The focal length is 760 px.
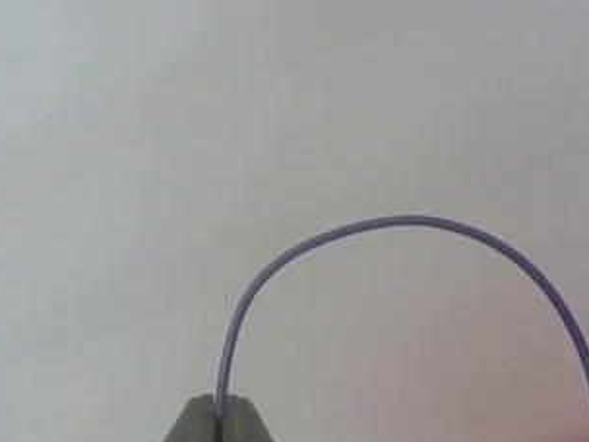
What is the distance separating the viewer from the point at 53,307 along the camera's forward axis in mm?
777

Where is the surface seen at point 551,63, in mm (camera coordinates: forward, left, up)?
(563, -179, 110)

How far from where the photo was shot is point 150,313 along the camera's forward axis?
0.759 metres

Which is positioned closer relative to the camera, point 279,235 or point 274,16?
point 274,16

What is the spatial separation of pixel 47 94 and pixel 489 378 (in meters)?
0.485

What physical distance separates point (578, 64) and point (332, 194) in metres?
0.208

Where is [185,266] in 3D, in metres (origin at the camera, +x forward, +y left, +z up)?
(0.720, 0.105, -0.042)

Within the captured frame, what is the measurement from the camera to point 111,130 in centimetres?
64.8

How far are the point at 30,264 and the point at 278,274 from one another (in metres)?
0.257

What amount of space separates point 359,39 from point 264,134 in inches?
4.28

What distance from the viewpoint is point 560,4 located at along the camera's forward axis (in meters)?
0.541

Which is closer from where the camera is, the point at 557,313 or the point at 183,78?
the point at 183,78

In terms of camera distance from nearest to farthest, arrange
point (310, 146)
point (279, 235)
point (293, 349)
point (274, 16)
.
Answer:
point (274, 16) < point (310, 146) < point (279, 235) < point (293, 349)

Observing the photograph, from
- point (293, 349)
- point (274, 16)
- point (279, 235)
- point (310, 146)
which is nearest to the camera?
point (274, 16)

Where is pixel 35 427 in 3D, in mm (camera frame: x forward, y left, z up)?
(899, 324, -256)

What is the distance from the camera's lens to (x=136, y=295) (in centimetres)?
75.0

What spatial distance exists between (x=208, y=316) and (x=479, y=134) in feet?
1.032

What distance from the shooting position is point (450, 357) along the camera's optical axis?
72.8 cm

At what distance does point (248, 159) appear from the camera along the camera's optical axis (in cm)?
64.4

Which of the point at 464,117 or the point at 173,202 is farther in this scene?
the point at 173,202

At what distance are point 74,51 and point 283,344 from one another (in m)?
0.337

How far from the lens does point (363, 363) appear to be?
2.458 feet

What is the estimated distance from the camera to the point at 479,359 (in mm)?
724
